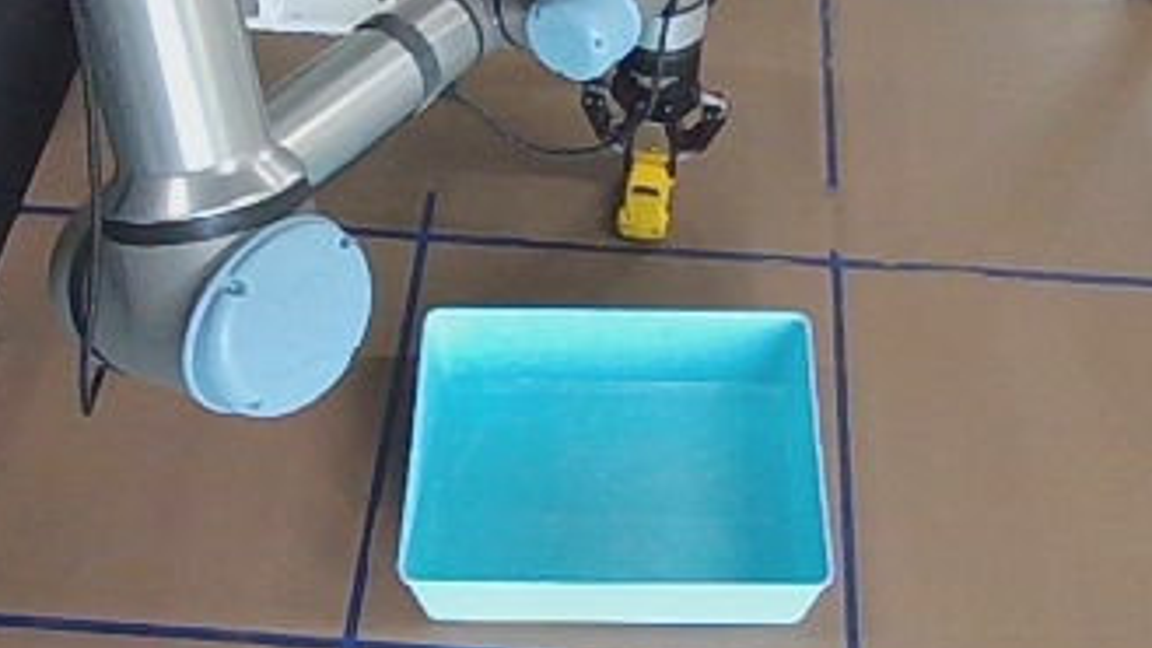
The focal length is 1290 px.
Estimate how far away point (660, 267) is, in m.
1.232
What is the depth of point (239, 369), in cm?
69.4
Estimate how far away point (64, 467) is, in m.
1.115
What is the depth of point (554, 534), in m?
1.070
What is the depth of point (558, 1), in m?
0.948
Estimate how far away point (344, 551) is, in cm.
106.6
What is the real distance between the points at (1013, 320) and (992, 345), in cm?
3.4
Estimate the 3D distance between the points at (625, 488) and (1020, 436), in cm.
35.1
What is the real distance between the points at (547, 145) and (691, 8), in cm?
29.3
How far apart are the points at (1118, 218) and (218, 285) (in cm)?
92.5
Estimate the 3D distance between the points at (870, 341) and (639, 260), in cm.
22.9
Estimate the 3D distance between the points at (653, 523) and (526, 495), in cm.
10.9
